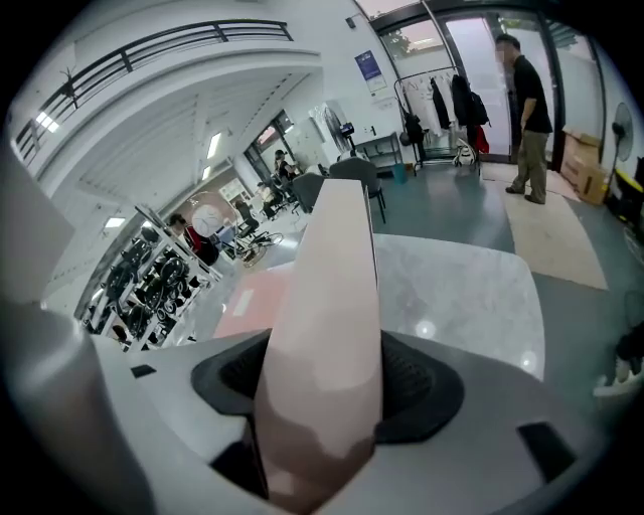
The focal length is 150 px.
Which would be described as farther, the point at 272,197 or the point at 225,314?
the point at 272,197

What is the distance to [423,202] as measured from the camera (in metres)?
1.626

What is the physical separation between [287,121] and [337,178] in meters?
3.529

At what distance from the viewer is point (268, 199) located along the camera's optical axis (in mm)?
4439

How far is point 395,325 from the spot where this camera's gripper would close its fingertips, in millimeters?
214

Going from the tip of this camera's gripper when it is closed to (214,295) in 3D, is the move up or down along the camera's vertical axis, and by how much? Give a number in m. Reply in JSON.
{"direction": "down", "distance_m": 0.149}

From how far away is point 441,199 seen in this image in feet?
4.978

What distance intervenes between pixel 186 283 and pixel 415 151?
3577 millimetres

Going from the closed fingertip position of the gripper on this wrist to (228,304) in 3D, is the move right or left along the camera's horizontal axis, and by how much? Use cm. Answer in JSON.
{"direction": "left", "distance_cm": 30.1}

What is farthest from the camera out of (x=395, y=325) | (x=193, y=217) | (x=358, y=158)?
(x=358, y=158)

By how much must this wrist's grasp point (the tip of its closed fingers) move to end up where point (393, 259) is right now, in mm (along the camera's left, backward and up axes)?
(-178, -252, 46)

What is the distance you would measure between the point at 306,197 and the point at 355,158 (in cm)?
72.0

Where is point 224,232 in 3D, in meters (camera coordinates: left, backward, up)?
(2.525, -3.413, 0.589)

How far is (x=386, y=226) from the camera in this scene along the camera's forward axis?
1627mm

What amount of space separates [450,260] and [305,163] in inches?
139.87

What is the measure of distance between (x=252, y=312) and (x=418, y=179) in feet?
8.866

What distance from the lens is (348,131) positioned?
1.670m

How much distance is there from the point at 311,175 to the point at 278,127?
3.625 meters

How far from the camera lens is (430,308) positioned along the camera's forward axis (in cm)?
24.3

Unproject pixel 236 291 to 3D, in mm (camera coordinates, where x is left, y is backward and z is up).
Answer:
(294, -460, -117)

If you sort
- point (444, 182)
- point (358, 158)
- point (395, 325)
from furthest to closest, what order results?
point (444, 182) > point (358, 158) > point (395, 325)

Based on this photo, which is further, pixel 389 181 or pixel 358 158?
pixel 389 181

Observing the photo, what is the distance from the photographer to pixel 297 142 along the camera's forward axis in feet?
8.998

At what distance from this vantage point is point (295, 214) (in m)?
3.933

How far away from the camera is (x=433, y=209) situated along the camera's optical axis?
1.474 m

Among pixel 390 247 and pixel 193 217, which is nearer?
pixel 390 247

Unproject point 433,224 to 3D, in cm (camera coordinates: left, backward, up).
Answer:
(-109.7, -134.0, 31.9)
